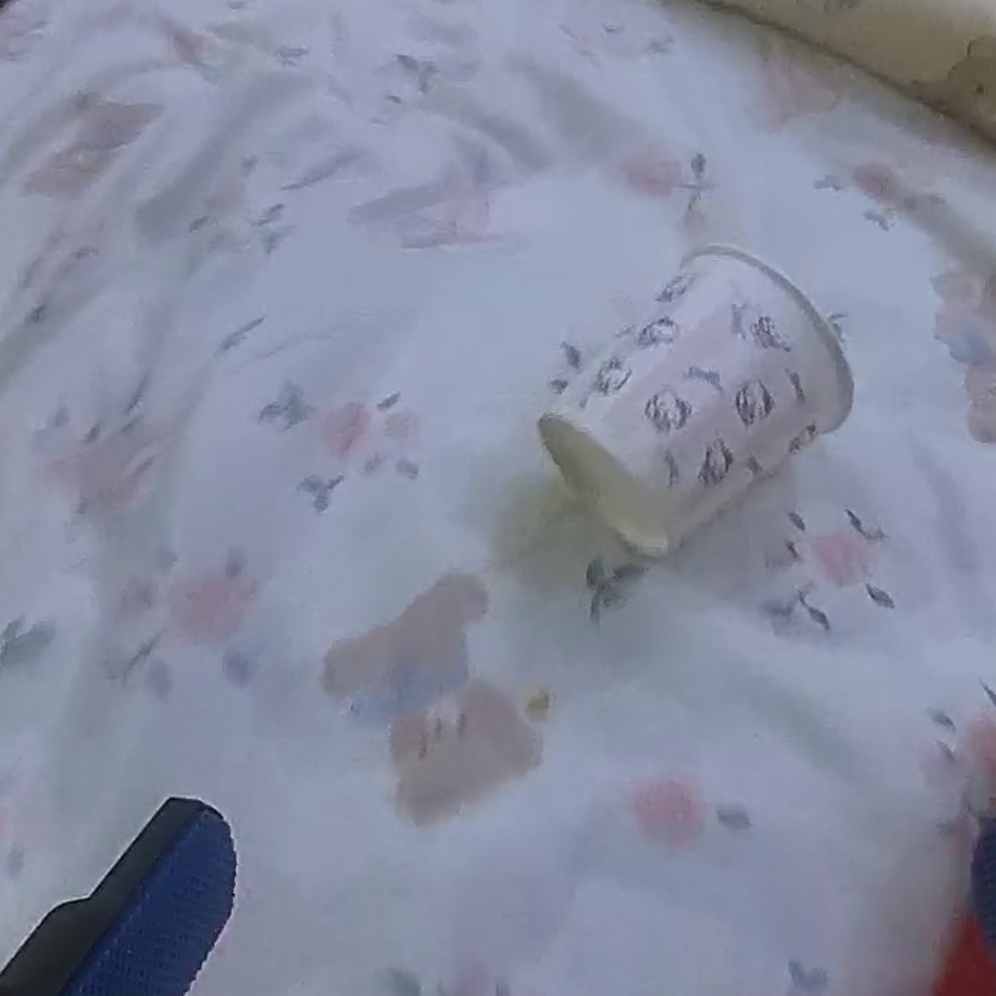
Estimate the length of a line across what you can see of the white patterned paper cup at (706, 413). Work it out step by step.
Physical span: about 5.7 cm
Endpoints: (622, 329), (769, 476)
Span in the image = sqrt((769 - 622)^2 + (476 - 329)^2) = 208 px
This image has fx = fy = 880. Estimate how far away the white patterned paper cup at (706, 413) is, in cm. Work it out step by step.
Depth = focal length * physical span / span in the image = 880 * 5.7 / 208 = 24.1 cm
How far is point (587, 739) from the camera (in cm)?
23.9
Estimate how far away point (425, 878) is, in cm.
21.7
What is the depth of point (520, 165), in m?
0.319
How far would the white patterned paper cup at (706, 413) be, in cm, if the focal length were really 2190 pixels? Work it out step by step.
Depth = focal length * physical span / span in the image = 2190 * 5.7 / 208 = 60.0 cm
